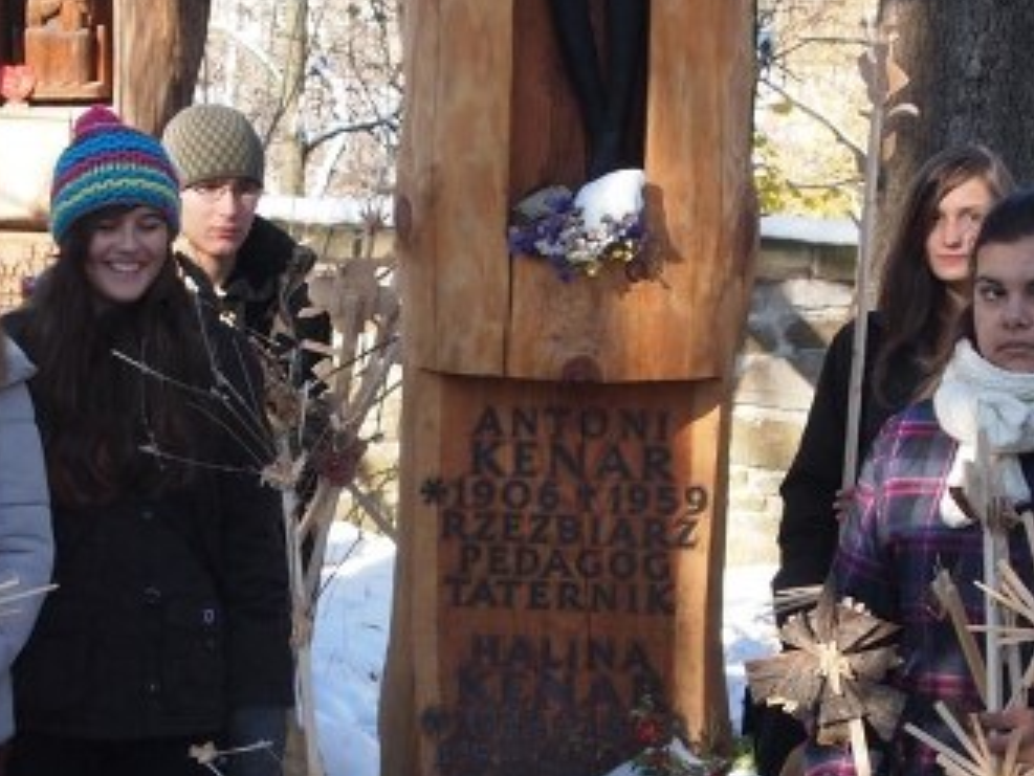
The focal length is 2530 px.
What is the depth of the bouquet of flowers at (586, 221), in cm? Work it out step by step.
Edge pixels: (509, 221), (647, 221)
Physical span ≈ 29.2 cm
Span in pixels = 647 - 509 = 138 px
Distance from the camera = focal length · physical span / span in pixels = 2530 · 29.2 / 138 = 535.3 cm
